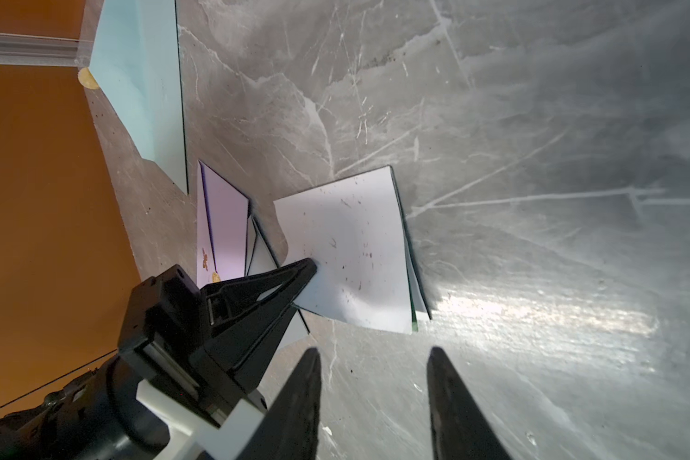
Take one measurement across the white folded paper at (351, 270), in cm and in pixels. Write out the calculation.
True size ≈ 9.6 cm
Opposite edges: (330, 183), (366, 327)
Apparent size = √((366 - 330)² + (327 - 183)²) = 148 px
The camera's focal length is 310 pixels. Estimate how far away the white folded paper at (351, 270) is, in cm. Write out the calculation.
Distance from the camera = focal length × true size / apparent size = 310 × 9.6 / 148 = 20.1 cm
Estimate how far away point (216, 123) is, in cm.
30.1
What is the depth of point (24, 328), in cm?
60.6
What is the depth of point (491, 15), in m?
0.12
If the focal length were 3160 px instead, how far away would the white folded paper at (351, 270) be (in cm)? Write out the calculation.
Distance from the camera = focal length × true size / apparent size = 3160 × 9.6 / 148 = 205.0 cm
